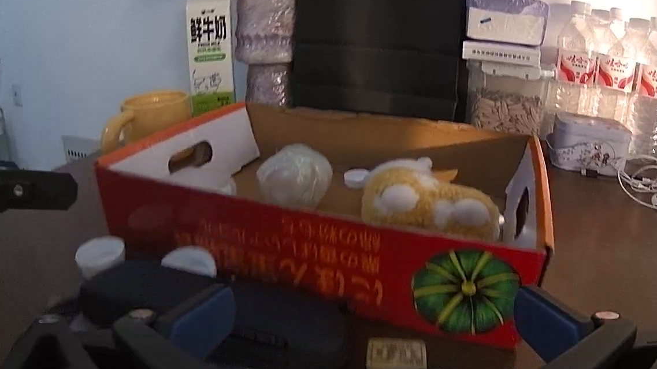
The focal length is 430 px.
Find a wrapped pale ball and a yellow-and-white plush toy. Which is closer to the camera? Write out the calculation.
Wrapped pale ball: pixel (293, 175), depth: about 34.7 cm
Yellow-and-white plush toy: pixel (426, 203), depth: about 30.1 cm
Comparison: 30.1 < 34.7
Closer: yellow-and-white plush toy
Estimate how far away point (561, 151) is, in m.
0.52
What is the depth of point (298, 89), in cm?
65.9
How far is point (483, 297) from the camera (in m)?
0.22
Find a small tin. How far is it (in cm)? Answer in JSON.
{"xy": [396, 356], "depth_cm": 21.2}
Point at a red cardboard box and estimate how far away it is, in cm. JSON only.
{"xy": [315, 256], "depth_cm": 24.4}
